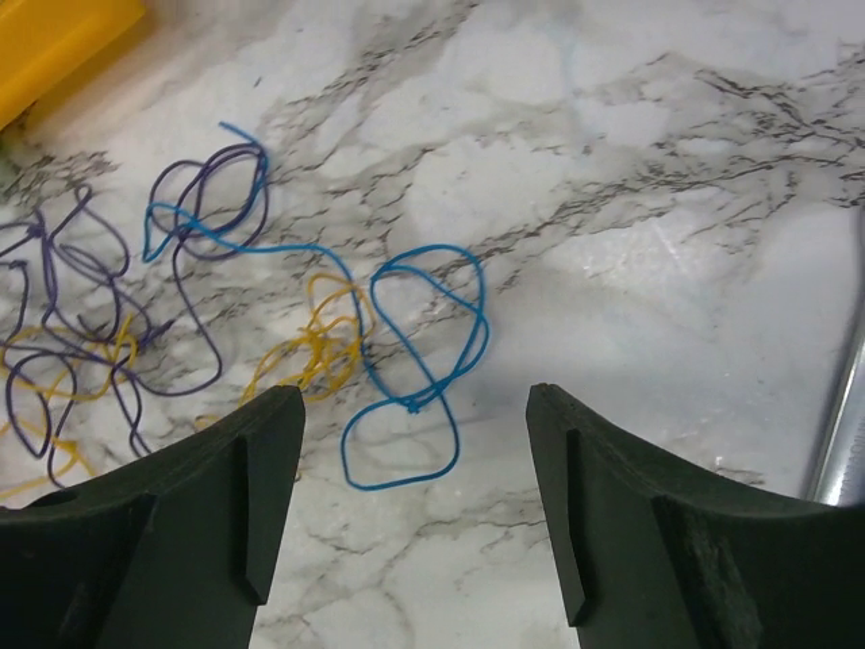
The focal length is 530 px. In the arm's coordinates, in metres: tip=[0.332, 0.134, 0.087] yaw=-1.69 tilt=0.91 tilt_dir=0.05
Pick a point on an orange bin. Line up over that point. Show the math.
Orange bin: pixel (49, 37)
Where the gripper would land: (457, 377)
Offset right in the picture ≈ -0.157 m
Offset up in the picture ≈ 0.137 m
Picture right, in the arm's axes = (cos(yaw), sin(yaw)) = (cos(-1.69), sin(-1.69)) = (-0.119, -0.993)
Picture up, in the arm's axes = (-sin(yaw), cos(yaw)) = (0.993, -0.119)
Move = offset right × picture right + offset up × picture up = -0.157 × (-0.119, -0.993) + 0.137 × (0.993, -0.119) = (0.155, 0.140) m
Target = tip + move = (0.332, 0.134) + (0.155, 0.140) = (0.487, 0.274) m
Distance to move = √(0.155² + 0.140²) = 0.209 m
Lined up already (within 0.02 m)? 0.209 ≥ 0.02, so no
